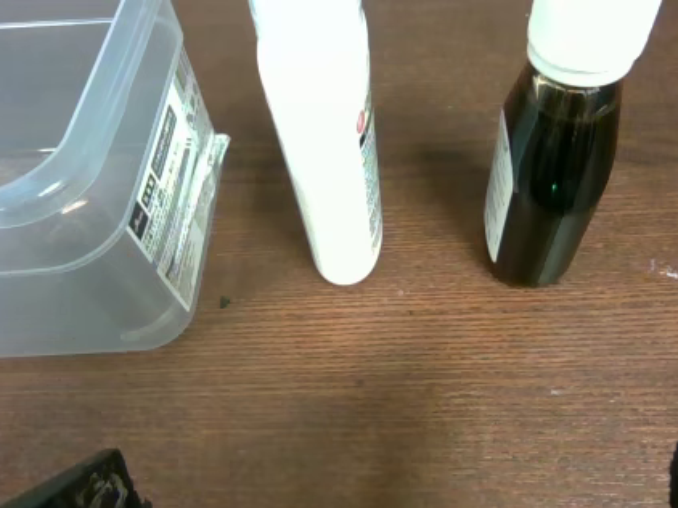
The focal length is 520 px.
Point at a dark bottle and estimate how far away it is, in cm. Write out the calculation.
Location: (561, 111)
Endpoints: (501, 118), (614, 151)
Size in the image = sqrt((614 - 501)^2 + (151 - 118)^2) = 118 px
True size ≈ 3.5 cm
Depth = focal length * true size / size in the image = 520 * 3.5 / 118 = 15.4 cm
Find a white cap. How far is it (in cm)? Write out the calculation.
Location: (588, 32)
Endpoints: (529, 43), (645, 43)
Size in the image = 645 - 529 = 116 px
True size ≈ 2.8 cm
Depth = focal length * true size / size in the image = 520 * 2.8 / 116 = 12.6 cm
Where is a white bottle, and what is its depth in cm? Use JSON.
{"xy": [314, 42], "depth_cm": 12.8}
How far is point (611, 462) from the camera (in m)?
0.175
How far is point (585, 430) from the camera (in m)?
0.181
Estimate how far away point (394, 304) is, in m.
0.211
